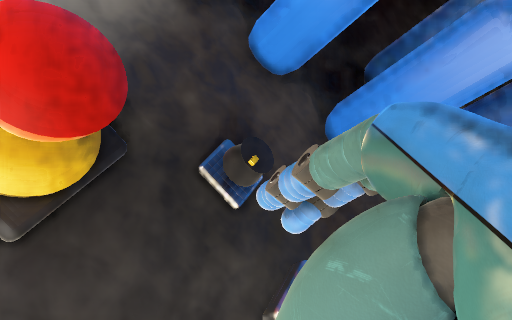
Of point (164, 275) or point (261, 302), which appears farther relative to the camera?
point (261, 302)

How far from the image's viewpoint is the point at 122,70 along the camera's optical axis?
32.5 cm

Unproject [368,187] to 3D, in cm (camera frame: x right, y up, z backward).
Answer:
(4.5, -1.1, -18.3)

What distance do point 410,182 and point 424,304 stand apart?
2.9 cm

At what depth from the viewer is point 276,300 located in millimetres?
396

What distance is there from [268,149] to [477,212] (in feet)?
1.271

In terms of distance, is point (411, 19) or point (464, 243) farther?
point (411, 19)

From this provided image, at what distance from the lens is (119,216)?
391 millimetres

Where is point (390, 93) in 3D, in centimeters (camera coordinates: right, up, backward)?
(15.2, 7.5, -51.3)

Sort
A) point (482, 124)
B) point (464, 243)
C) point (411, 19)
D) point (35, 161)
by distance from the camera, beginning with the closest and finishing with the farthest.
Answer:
point (464, 243) → point (482, 124) → point (35, 161) → point (411, 19)

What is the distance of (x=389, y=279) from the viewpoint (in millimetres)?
80

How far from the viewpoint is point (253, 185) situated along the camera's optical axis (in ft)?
1.590

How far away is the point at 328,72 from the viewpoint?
0.685 meters

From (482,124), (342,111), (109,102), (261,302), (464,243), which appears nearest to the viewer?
(464,243)

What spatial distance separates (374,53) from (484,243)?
0.780m

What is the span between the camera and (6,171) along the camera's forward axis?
32.1 cm

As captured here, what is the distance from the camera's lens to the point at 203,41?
0.548 m

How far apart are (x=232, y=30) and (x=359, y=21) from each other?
1.066ft

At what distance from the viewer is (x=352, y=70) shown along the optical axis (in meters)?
0.730

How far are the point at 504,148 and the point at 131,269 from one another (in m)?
0.344

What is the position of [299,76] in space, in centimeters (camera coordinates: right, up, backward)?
(6.1, 11.7, -63.6)

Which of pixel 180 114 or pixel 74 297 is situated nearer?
pixel 74 297

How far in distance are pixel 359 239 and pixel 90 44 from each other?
27.8 cm
